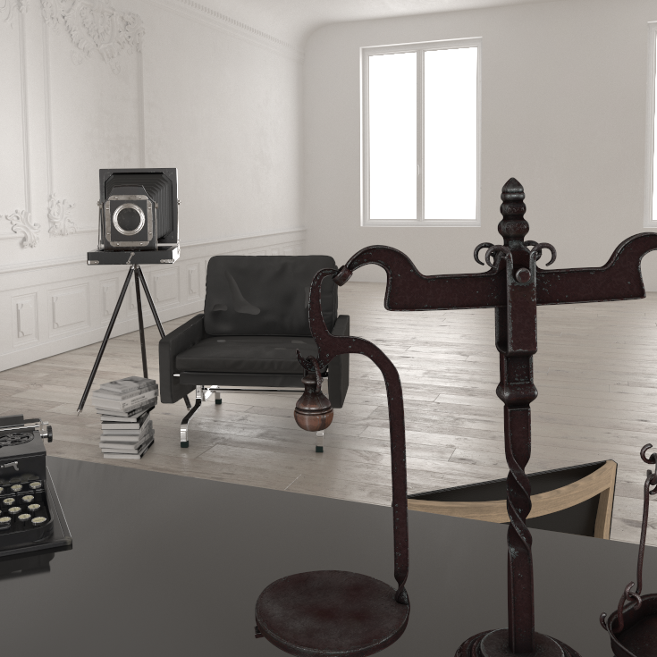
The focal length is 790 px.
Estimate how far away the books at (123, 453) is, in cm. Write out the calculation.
Opposite edges: (102, 454), (153, 442)
Real size ≈ 27.7 cm
Size in the image = √((153 - 102)² + (454 - 442)²) = 52 px
Depth = focal length · real size / size in the image = 790 · 27.7 / 52 = 420.8 cm
